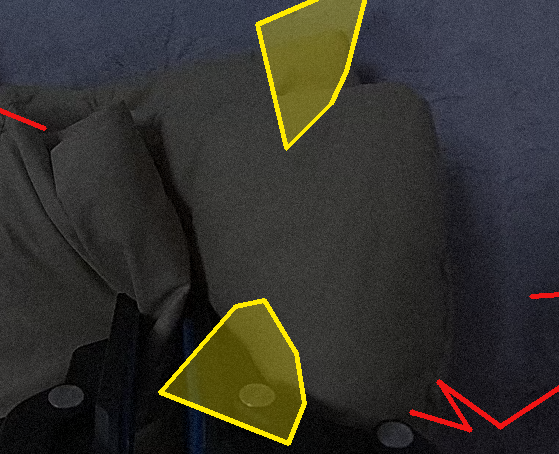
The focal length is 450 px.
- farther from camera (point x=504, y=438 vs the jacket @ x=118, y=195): point x=504, y=438
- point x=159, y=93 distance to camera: 14.9 cm
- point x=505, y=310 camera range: 13.8 cm
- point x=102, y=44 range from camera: 19.6 cm
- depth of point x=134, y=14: 18.8 cm
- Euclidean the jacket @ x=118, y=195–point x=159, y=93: 5.9 cm
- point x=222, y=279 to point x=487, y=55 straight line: 12.6 cm
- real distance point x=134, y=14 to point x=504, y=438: 23.6 cm
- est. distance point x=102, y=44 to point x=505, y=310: 20.8 cm
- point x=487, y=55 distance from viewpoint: 14.8 cm
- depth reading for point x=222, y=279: 10.6 cm
